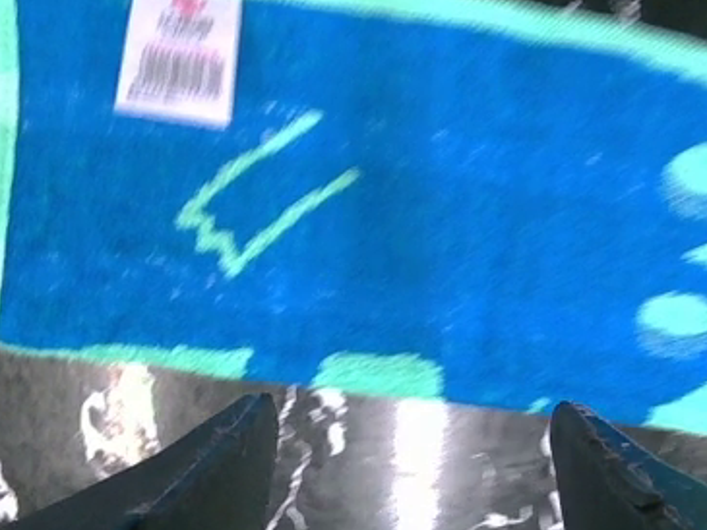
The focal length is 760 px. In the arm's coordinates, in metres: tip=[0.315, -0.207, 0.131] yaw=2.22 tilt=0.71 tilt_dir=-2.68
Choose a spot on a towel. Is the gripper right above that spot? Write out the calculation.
Towel: at (279, 173)
Going straight down, the gripper lands at: (366, 329)
Offset right in the image ≈ -0.028 m
Offset up in the image ≈ 0.051 m
Image right, in the arm's axes = (cos(yaw), sin(yaw)) = (cos(2.22), sin(2.22)) = (-0.605, 0.797)
Image up, in the arm's axes = (-sin(yaw), cos(yaw)) = (-0.797, -0.605)
Move = offset right × image right + offset up × image up = -0.028 × (-0.605, 0.797) + 0.051 × (-0.797, -0.605) = (-0.024, -0.053) m
Goal = tip + move = (0.315, -0.207) + (-0.024, -0.053) = (0.291, -0.260) m
Length of the move = √((-0.024)² + (-0.053)²) = 0.058 m
Lined up (within 0.02 m)? 0.058 ≥ 0.02, so no
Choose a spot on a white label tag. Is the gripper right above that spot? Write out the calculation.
White label tag: at (181, 47)
Going straight down, the gripper lands at: (366, 329)
Offset right in the image ≈ -0.057 m
Offset up in the image ≈ 0.090 m
Image right, in the arm's axes = (cos(yaw), sin(yaw)) = (cos(2.22), sin(2.22)) = (-0.605, 0.797)
Image up, in the arm's axes = (-sin(yaw), cos(yaw)) = (-0.797, -0.605)
Move = offset right × image right + offset up × image up = -0.057 × (-0.605, 0.797) + 0.090 × (-0.797, -0.605) = (-0.037, -0.100) m
Goal = tip + move = (0.315, -0.207) + (-0.037, -0.100) = (0.278, -0.307) m
Length of the move = √((-0.037)² + (-0.100)²) = 0.107 m
Lined up (within 0.02 m)? 0.107 ≥ 0.02, so no
